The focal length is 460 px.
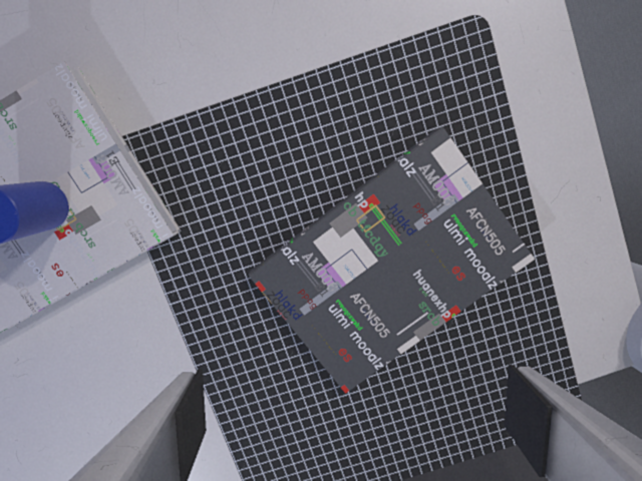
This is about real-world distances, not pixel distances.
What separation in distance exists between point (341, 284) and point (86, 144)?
0.712ft

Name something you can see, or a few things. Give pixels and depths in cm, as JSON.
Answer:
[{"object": "book", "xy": [392, 261], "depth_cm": 36.2}, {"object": "cylinder", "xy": [30, 208], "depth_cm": 29.7}]

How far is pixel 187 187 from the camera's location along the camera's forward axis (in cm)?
36.4

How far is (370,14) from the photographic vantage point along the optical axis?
34.4 centimetres

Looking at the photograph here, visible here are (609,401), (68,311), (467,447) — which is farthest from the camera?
(609,401)

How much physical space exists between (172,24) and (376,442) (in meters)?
0.38

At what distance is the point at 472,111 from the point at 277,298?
0.21 metres

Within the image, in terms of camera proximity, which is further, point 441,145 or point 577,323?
point 577,323

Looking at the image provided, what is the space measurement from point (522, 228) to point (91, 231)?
33.9 cm

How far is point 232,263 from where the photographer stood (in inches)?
14.79

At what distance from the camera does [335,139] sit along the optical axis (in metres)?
0.36

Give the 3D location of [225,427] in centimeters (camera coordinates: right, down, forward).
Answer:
(-8.4, 16.4, 40.3)

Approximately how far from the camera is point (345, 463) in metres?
0.41

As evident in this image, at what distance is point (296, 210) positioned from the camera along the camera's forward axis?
0.37m

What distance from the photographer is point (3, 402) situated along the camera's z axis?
395 millimetres

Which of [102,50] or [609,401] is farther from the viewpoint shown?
[609,401]

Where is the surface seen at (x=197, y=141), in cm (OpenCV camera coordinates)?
(-9.6, -7.7, 35.8)

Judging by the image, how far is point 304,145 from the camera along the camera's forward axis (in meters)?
0.36
